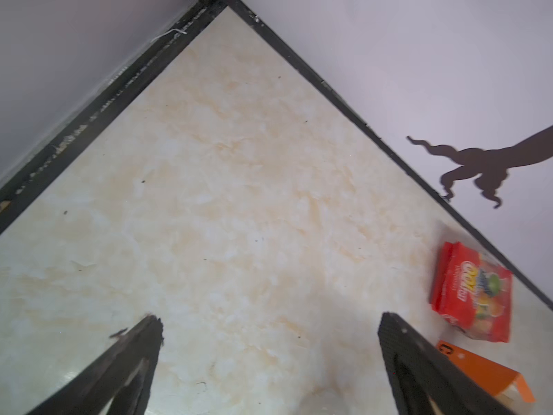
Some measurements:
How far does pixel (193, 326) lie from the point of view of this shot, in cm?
30.9 cm

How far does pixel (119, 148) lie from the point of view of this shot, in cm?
30.2 cm

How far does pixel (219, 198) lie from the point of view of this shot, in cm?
34.4 cm

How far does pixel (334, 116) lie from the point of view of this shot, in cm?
44.5 cm

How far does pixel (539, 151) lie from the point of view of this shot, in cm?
39.6 cm

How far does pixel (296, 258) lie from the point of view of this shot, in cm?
37.7 cm

